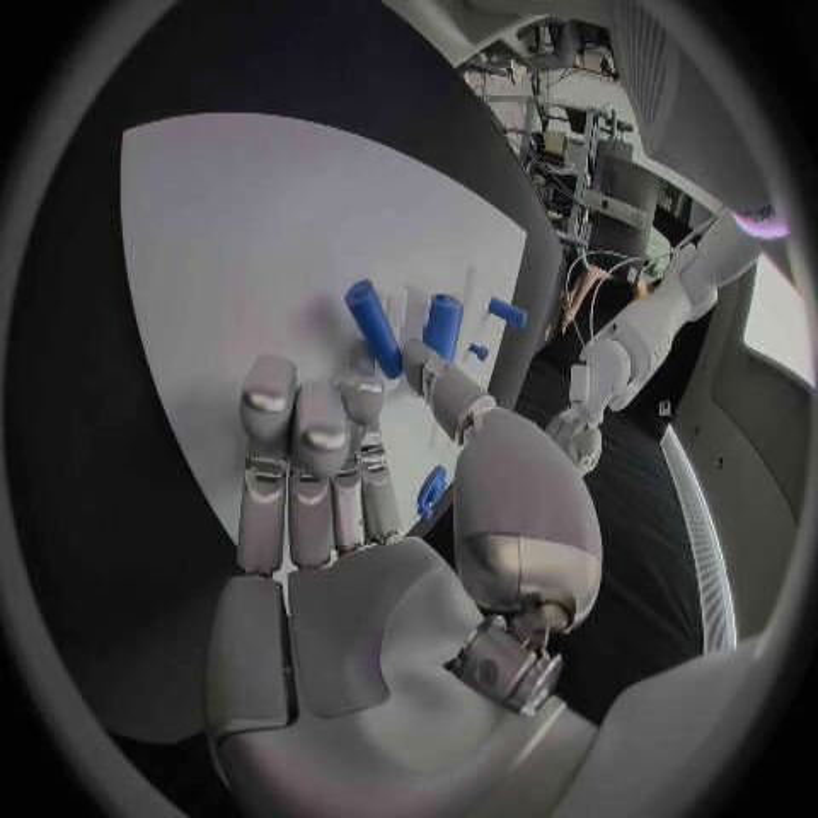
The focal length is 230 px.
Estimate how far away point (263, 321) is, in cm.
8.6
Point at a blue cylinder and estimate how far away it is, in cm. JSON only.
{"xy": [442, 333], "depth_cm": 14.5}
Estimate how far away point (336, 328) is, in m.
0.117
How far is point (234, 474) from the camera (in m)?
0.101
